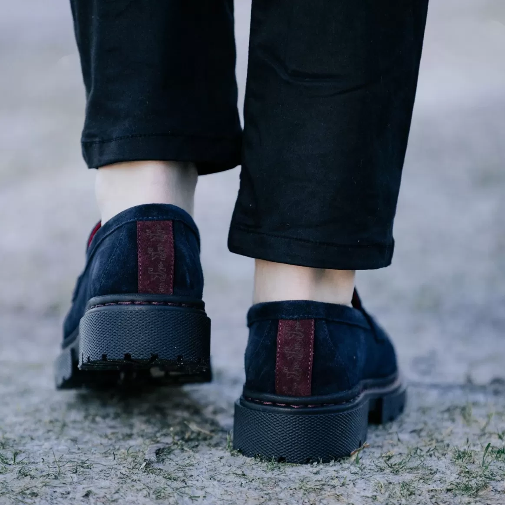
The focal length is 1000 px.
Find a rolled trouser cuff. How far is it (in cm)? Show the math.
Pixel: (309, 251)
Edges: (228, 242), (390, 260)
Apparent size = sqrt((390 - 228)^2 + (260 - 242)^2) = 163 px
True size: about 9.7 cm
Distance from the camera = focal length * true size / apparent size = 1000 * 9.7 / 163 = 59.5 cm
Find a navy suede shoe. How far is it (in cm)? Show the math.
Pixel: (138, 304)
Edges: (115, 383), (166, 205)
Apparent size = sqrt((166 - 115)^2 + (383 - 205)^2) = 185 px
True size: about 11.2 cm
Distance from the camera = focal length * true size / apparent size = 1000 * 11.2 / 185 = 60.5 cm
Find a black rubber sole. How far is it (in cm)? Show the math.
Pixel: (312, 426)
Edges: (233, 440), (403, 409)
Apparent size = sqrt((403 - 233)^2 + (440 - 409)^2) = 173 px
True size: about 10.3 cm
Distance from the camera = focal length * true size / apparent size = 1000 * 10.3 / 173 = 59.5 cm
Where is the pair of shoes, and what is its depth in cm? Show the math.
Pixel: (173, 343)
Edges: (80, 277), (395, 416)
Apparent size = sqrt((395 - 80)^2 + (416 - 277)^2) = 344 px
True size: about 20.9 cm
Distance from the camera = focal length * true size / apparent size = 1000 * 20.9 / 344 = 60.8 cm
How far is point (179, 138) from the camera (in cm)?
61.5
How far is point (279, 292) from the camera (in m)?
0.61
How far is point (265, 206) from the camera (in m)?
0.59
